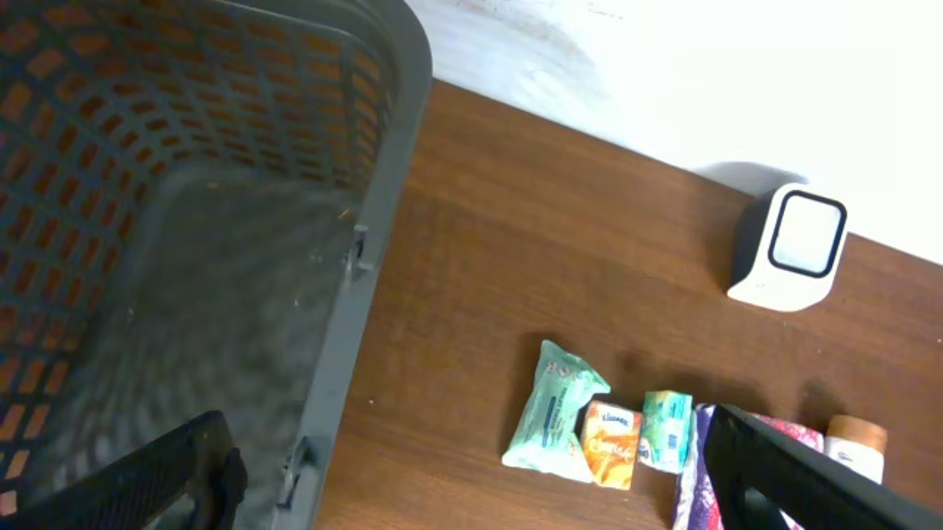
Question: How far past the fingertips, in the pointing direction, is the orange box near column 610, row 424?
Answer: Approx. 11.3 inches.

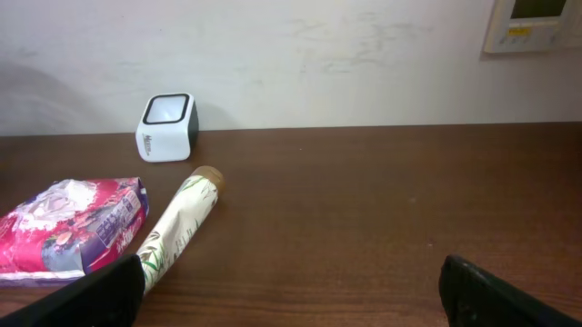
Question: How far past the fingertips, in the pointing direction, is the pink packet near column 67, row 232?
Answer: Approx. 6.1 inches.

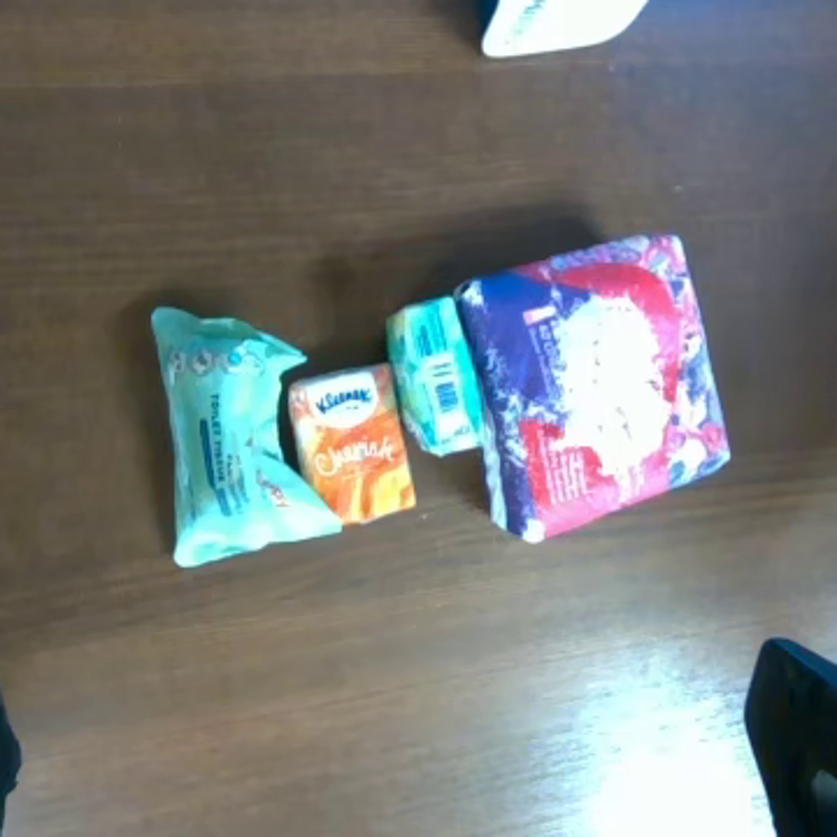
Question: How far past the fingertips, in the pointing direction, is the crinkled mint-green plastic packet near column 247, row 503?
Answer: Approx. 9.1 inches.

